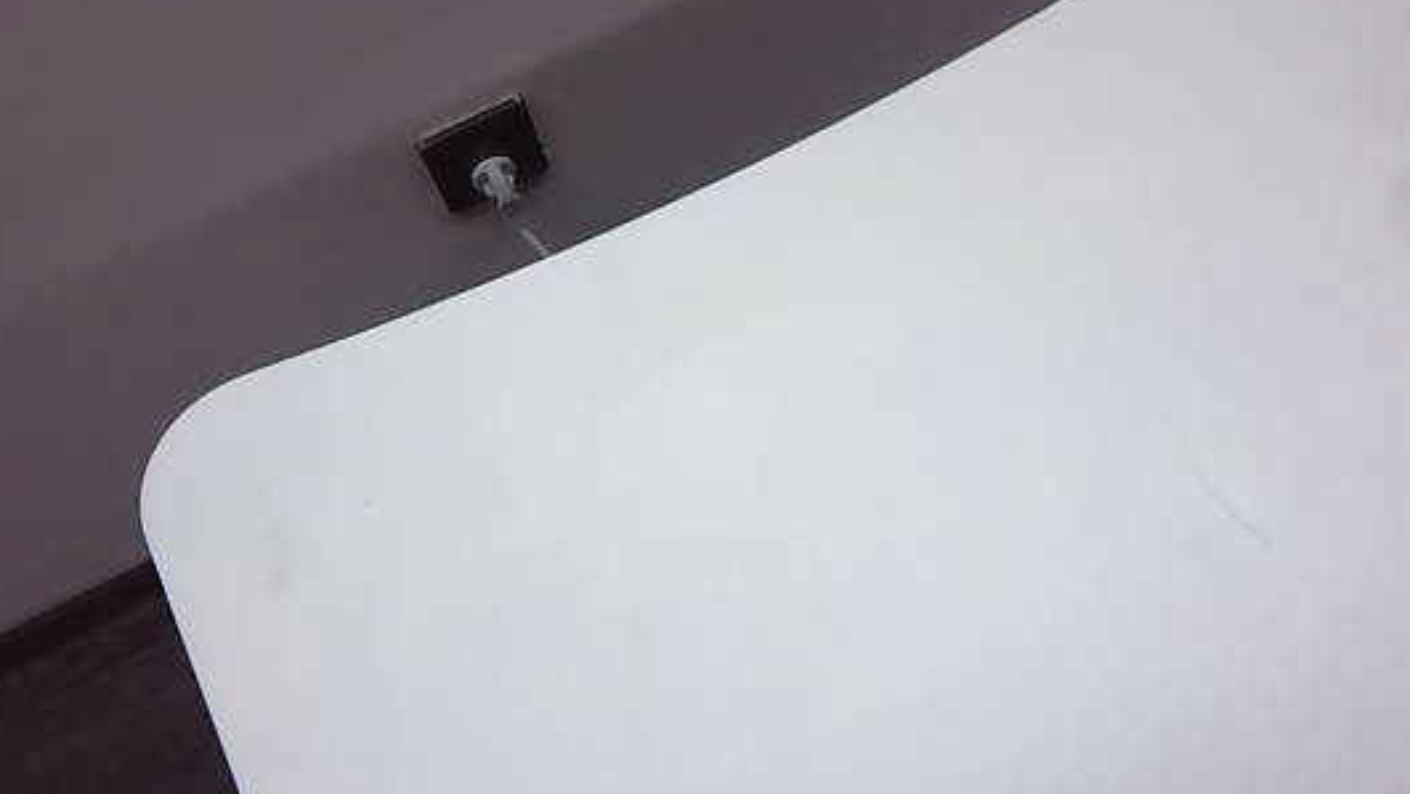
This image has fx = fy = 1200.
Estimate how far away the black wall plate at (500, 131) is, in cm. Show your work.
Actual size ≈ 8.4 cm
Edge pixels: (434, 180), (535, 134)
Size in the image = √((535 - 434)² + (180 - 134)²) = 111 px
Depth = focal length · actual size / size in the image = 1200 · 8.4 / 111 = 90.8 cm
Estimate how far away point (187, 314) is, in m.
0.892
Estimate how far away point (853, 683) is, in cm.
40.2
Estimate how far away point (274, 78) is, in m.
0.765
